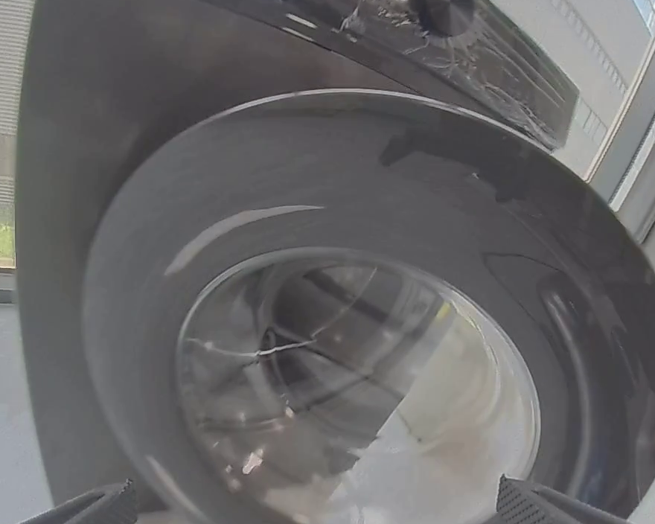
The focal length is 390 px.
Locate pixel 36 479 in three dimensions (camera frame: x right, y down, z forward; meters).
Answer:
(-0.491, 0.362, 0.487)

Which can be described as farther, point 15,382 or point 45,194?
point 15,382

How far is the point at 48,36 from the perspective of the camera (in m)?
0.193

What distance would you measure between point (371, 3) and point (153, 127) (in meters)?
0.188

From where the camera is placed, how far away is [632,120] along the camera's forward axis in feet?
5.333

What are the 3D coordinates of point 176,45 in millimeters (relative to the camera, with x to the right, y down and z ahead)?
(-101, -149, 235)

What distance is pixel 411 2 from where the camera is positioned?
282 mm

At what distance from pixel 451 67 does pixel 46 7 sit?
32.3 cm

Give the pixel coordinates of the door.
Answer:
(370, 167)

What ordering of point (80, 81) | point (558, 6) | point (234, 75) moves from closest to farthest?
point (80, 81) < point (234, 75) < point (558, 6)

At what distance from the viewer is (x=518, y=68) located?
37.3cm

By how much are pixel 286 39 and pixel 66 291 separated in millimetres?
269

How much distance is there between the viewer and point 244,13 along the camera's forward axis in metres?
0.242

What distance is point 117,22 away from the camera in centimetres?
20.9

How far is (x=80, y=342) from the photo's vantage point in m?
0.313

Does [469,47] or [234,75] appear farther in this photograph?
[469,47]

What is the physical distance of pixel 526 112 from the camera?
0.404 m
